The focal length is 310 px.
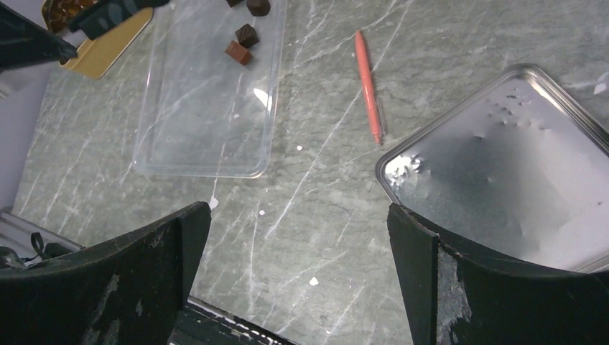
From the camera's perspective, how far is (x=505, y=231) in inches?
11.40

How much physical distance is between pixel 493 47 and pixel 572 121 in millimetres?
103

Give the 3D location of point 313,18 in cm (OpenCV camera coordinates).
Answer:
(0.4, -20.2, 41.1)

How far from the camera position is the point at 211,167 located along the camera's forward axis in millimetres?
441

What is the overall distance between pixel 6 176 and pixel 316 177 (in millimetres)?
688

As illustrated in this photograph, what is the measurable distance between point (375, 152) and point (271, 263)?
0.183 metres

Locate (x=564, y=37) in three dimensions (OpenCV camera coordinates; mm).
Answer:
(243, -128, 295)

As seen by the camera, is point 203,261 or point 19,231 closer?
point 203,261

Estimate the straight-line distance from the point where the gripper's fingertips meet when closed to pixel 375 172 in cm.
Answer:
21.2

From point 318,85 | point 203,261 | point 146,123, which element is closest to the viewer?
point 318,85

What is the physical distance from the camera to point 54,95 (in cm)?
63.5

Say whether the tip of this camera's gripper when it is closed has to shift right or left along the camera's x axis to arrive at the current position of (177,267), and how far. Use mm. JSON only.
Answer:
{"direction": "left", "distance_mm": 43}

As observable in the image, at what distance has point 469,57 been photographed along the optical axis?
32.6 cm

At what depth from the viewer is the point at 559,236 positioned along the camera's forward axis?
27.3cm

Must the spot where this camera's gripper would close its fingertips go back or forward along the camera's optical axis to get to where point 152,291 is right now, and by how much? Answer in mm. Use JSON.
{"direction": "back", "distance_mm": 54}

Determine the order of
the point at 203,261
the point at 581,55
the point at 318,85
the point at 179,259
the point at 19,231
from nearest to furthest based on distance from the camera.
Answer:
the point at 179,259 → the point at 581,55 → the point at 318,85 → the point at 203,261 → the point at 19,231

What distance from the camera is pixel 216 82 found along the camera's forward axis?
462 mm

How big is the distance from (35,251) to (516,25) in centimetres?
79.9

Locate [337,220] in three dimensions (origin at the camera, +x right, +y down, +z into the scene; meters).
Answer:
(0.031, 0.056, 0.356)

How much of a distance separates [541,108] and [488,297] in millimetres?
304

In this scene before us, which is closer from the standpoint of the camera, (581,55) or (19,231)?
(581,55)

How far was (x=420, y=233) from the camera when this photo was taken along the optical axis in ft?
0.345

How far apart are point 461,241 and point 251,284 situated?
1.107 ft

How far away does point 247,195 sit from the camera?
41.0cm

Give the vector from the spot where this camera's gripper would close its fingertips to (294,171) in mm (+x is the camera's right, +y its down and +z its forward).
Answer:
(-14, -18, 239)

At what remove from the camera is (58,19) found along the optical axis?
0.574 metres
